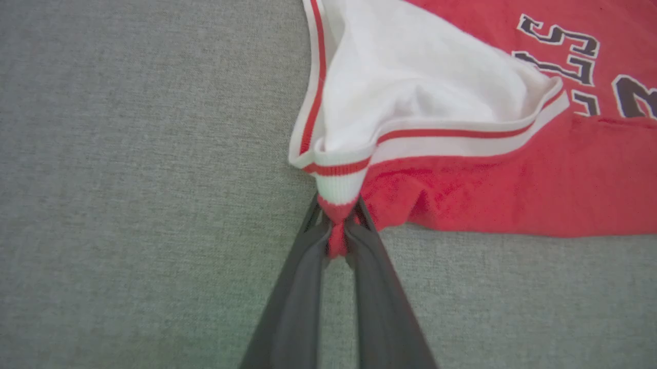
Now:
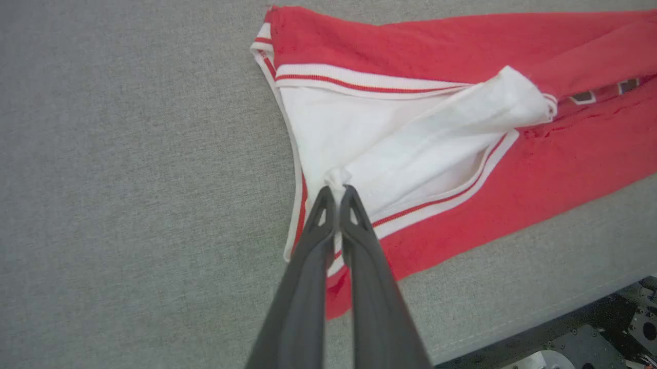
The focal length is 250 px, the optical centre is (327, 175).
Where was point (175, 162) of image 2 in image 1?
[127, 174]
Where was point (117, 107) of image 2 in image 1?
[86, 77]
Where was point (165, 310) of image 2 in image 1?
out of view
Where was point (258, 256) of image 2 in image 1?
[189, 350]
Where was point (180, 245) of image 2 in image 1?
[88, 295]
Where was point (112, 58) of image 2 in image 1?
[108, 14]
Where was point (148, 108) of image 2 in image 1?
[123, 90]
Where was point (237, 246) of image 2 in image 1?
[165, 326]
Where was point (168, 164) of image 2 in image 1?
[116, 174]
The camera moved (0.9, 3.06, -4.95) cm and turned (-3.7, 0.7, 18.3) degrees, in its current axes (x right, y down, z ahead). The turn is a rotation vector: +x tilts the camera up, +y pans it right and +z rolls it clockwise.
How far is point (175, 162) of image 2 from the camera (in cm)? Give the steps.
Same point in image 1: (127, 174)
Lens distortion: small
With the camera's turn undone = (127, 174) rotated by (3.7, -0.7, -18.3) degrees = (131, 222)
Parallax in y = 222 − 162 = 60 px
Pixels from centre = 222 − 175 = 47 px
Depth = (focal length × move down − pixels from centre × move ahead) ÷ parallax = (250 × 3.06 − 47 × (-4.95)) ÷ 60 = (765 − (-232.65)) ÷ 60 = 997.65 ÷ 60 = 16.6 cm
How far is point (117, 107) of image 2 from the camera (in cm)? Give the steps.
Same point in image 1: (86, 77)
Lens distortion: too large to triangulate
Depth by eye ≈ 16.9 cm
